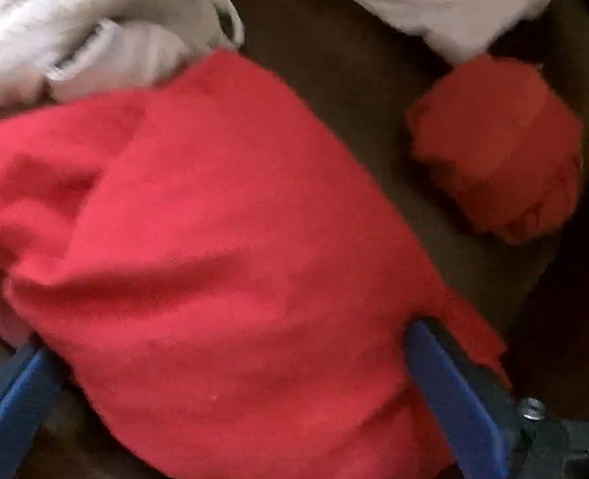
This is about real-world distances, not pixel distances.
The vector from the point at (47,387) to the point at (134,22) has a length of 11.1 cm.
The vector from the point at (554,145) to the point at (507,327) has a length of 7.2 cm.
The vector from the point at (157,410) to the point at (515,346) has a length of 12.5 cm.
